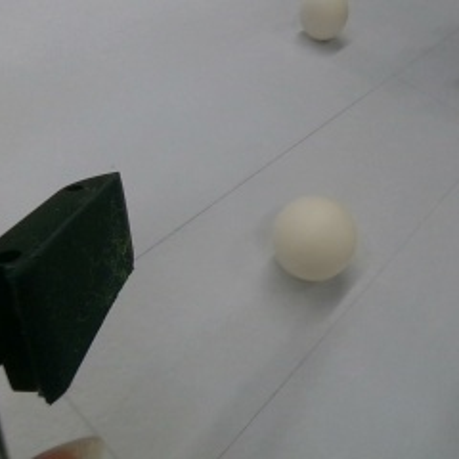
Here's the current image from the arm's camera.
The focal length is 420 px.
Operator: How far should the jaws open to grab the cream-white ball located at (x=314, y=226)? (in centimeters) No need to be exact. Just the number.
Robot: 4
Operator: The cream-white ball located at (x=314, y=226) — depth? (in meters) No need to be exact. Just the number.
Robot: 0.18
